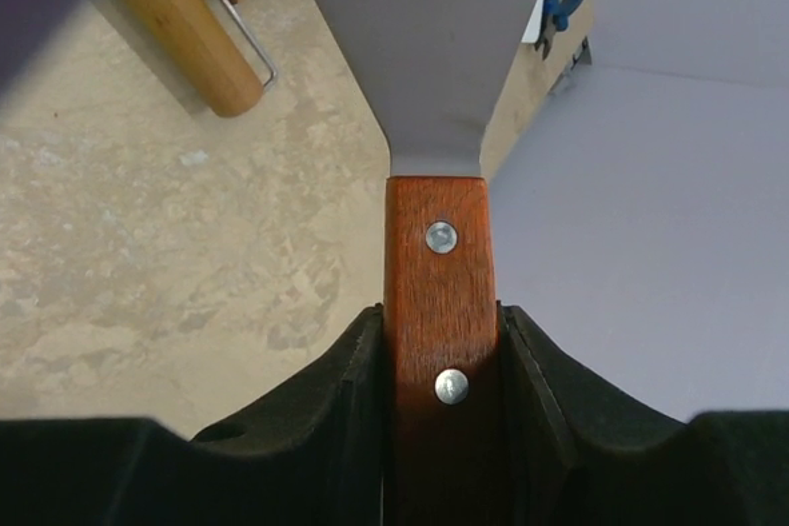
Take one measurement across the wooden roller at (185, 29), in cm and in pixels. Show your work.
Real size ≈ 2.8 cm
Edge pixels: (163, 46), (210, 11)
Size in the image = sqrt((210 - 163)^2 + (46 - 11)^2) = 59 px
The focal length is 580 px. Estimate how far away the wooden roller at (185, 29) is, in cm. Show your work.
Distance from the camera = focal length * real size / size in the image = 580 * 2.8 / 59 = 27.5 cm
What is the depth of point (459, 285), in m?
0.120
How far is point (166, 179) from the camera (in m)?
0.305
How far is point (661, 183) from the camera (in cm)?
60.9
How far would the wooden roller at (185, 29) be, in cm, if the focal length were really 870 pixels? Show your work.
Distance from the camera = focal length * real size / size in the image = 870 * 2.8 / 59 = 41.3 cm
